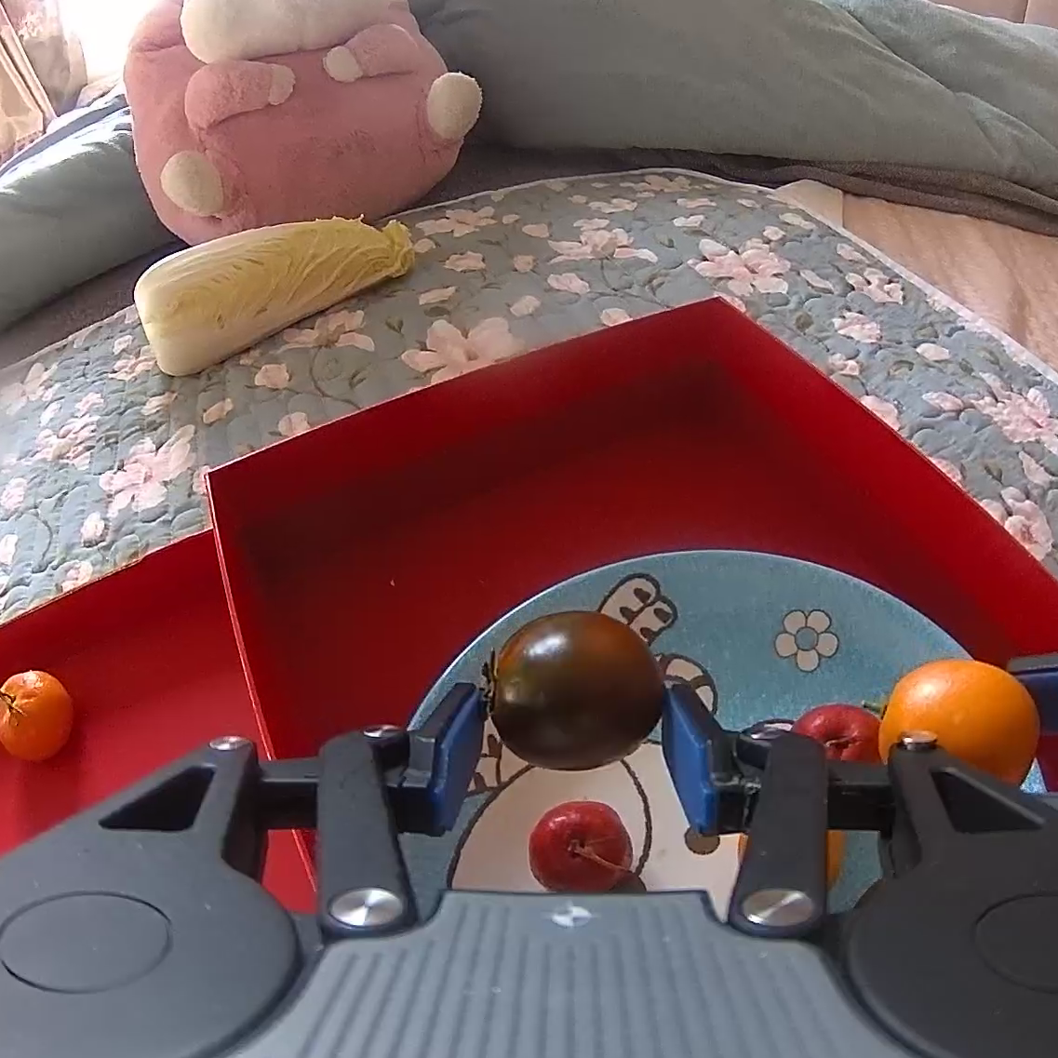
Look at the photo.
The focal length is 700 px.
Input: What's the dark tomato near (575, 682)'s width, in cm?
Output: 3.7cm.
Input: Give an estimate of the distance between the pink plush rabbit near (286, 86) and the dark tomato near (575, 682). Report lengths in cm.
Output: 56.5cm.
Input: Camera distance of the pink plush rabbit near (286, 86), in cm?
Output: 45.2cm.
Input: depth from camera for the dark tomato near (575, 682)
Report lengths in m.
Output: 0.141m.
